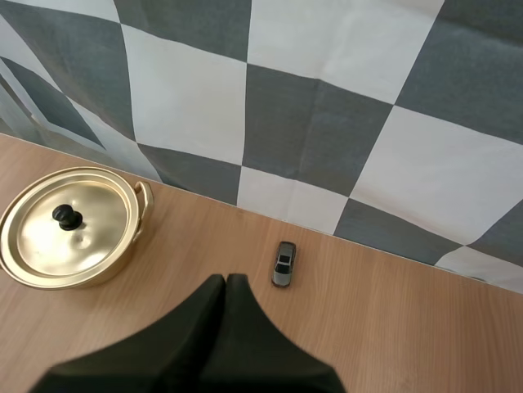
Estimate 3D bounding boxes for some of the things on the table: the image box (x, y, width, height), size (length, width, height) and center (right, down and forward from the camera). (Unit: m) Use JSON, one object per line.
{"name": "gray toy car", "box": [272, 242, 24, 45], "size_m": [0.061, 0.026, 0.022], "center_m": [0.031, 0.096, 0.446]}

